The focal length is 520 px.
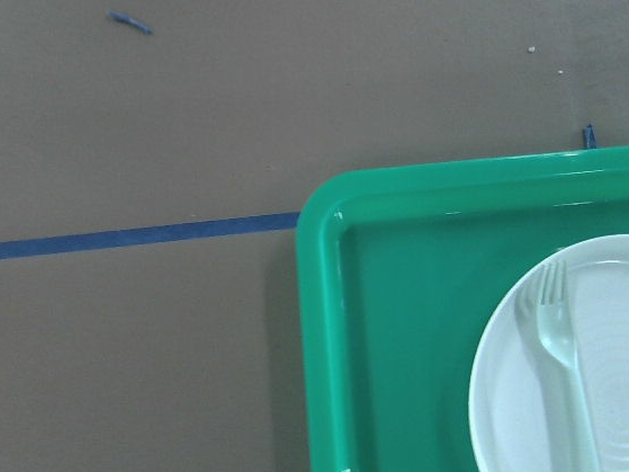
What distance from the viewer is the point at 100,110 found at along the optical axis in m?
0.325

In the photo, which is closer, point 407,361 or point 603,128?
point 407,361

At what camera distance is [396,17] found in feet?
1.087

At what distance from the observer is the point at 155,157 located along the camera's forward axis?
32.0cm

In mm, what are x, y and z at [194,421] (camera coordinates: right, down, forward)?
(-68, 105, 297)

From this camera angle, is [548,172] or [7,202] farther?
[7,202]

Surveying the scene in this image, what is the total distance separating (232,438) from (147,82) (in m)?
0.220

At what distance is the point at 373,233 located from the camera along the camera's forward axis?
0.979ft

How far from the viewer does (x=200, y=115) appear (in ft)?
1.064

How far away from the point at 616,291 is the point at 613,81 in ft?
0.432

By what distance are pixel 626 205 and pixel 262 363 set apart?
0.229m

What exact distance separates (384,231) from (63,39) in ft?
0.774

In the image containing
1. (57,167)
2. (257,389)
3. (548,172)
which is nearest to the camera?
(548,172)

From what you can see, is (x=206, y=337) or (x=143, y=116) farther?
(x=143, y=116)

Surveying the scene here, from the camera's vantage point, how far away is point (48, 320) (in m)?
0.307

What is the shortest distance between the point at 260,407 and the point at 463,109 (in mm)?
213

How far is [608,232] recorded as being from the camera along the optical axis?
300 mm

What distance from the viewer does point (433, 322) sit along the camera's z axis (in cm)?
29.1

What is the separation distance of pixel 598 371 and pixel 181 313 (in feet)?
0.767

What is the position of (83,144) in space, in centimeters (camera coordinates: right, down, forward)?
(-14.1, -5.6, 32.2)

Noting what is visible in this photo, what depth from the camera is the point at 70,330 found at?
30.6 cm

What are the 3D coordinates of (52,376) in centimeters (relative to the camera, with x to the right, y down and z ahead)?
(-15.1, 8.1, 30.2)

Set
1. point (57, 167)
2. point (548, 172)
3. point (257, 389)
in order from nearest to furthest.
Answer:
1. point (548, 172)
2. point (257, 389)
3. point (57, 167)
